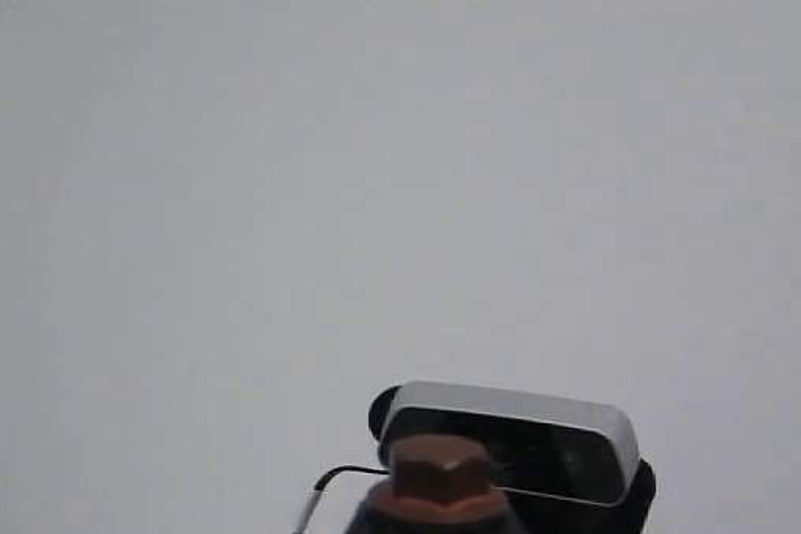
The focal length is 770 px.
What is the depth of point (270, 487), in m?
0.641
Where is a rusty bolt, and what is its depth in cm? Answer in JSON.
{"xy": [441, 469], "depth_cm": 10.6}
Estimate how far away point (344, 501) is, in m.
0.646
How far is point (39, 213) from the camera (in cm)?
64.9
